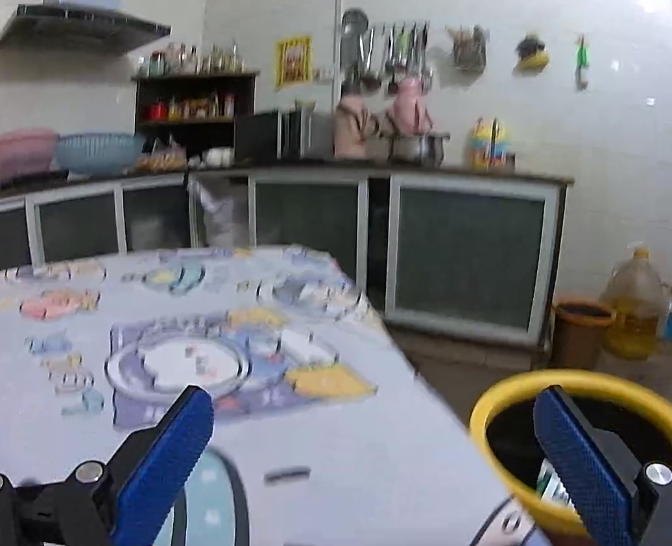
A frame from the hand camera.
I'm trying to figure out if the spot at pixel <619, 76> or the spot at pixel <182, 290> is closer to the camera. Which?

The spot at pixel <182, 290>

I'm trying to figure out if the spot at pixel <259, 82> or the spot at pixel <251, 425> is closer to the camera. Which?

The spot at pixel <251, 425>

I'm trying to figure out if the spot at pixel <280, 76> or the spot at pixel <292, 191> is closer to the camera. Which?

The spot at pixel <292, 191>

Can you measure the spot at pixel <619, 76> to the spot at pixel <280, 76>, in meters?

Approx. 1.91 metres

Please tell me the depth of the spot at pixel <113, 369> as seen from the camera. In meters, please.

Approx. 0.38 metres

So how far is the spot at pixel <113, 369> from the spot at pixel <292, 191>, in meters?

Approx. 1.43 metres

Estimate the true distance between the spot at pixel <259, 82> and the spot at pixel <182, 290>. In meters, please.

Approx. 2.10 metres

